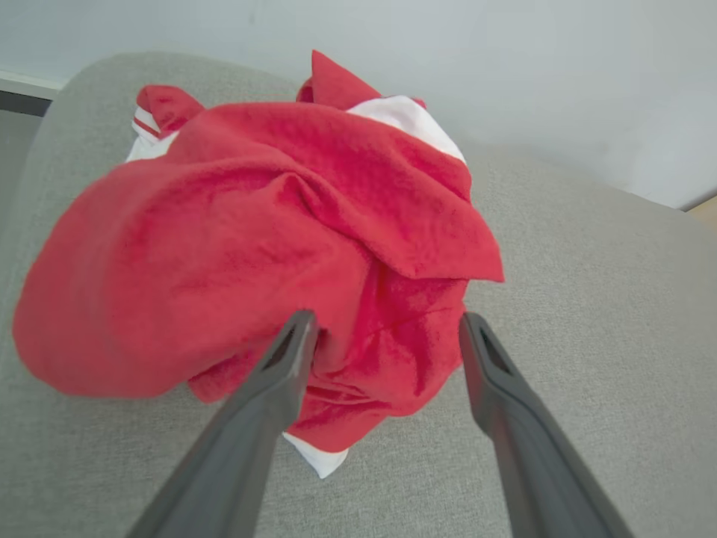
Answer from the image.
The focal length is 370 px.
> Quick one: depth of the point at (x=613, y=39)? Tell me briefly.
I'd say 49.6 centimetres.
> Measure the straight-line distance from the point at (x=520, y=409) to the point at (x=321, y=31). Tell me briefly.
Roughly 56.0 centimetres.
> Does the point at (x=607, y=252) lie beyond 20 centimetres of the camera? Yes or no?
yes
